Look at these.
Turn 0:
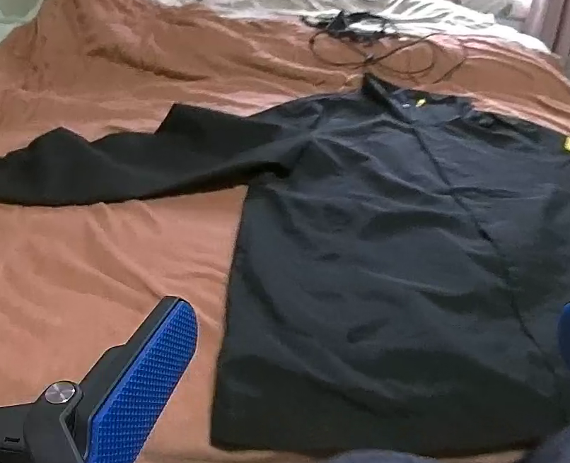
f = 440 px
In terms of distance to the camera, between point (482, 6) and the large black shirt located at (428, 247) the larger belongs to point (482, 6).
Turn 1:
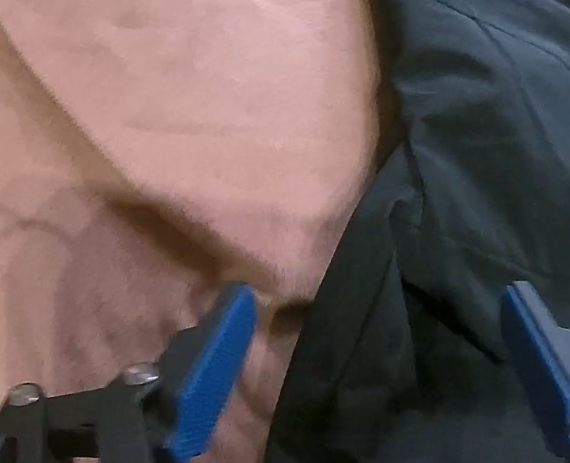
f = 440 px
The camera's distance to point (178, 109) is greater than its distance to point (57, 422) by 10.9 cm.
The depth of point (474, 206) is 15.1 cm.
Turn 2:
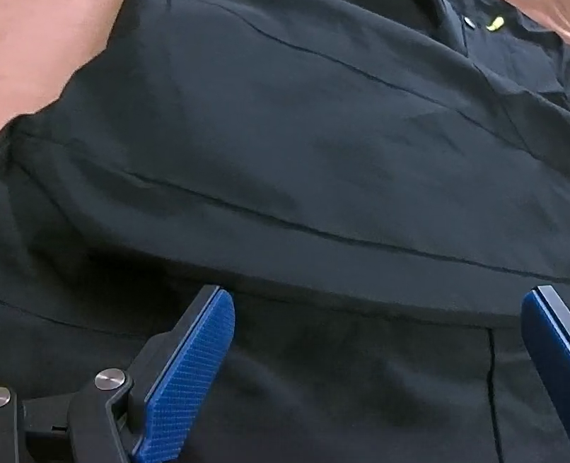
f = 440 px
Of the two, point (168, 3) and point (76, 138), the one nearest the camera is point (76, 138).
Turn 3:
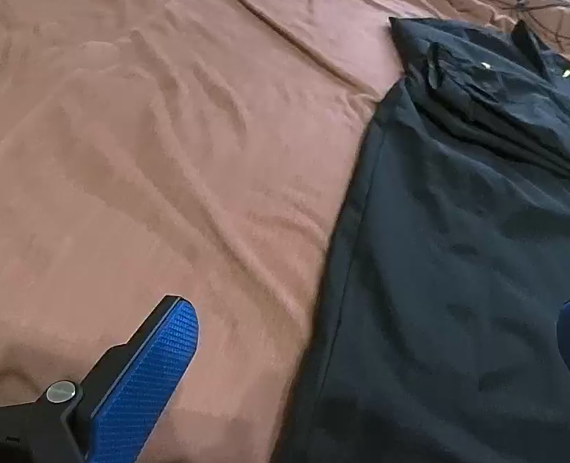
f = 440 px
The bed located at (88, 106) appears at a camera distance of 31.6 cm.
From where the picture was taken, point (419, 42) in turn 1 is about 17.5 cm away.
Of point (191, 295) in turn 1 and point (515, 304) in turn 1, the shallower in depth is point (515, 304) in turn 1.
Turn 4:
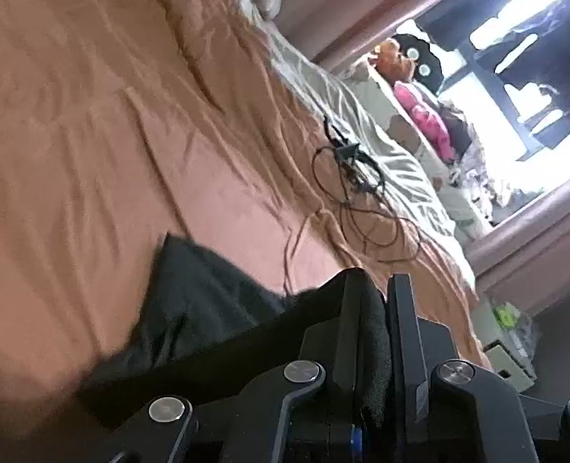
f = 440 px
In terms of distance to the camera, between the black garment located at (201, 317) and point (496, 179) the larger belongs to point (496, 179).
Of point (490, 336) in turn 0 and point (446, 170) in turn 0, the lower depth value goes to point (490, 336) in turn 0.
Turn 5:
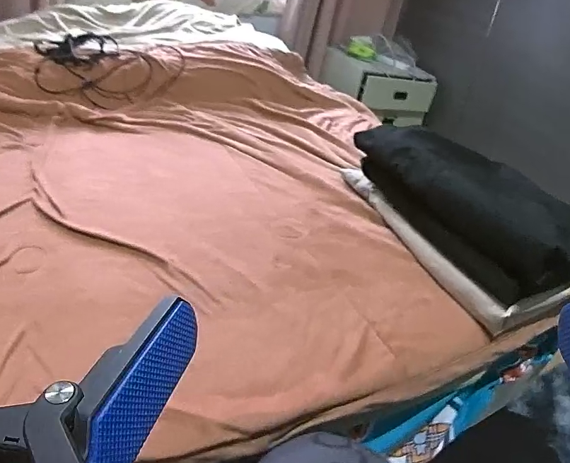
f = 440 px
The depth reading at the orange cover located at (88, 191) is 65.7 cm.
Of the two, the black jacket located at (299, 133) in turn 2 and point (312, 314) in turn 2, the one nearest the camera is point (312, 314) in turn 2.
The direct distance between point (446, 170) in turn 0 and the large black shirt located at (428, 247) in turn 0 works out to 20.2 cm.
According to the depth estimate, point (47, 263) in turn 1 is 14.9 cm from the camera.
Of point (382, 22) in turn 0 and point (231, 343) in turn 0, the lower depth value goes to point (231, 343) in turn 0.
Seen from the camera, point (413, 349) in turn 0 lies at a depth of 30.8 cm.
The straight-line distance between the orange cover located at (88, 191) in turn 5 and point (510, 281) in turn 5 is 64.4 cm.
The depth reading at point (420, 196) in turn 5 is 63.0 cm.
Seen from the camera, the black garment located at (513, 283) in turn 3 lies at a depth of 27.8 cm.
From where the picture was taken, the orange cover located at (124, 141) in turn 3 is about 30.2 cm away.
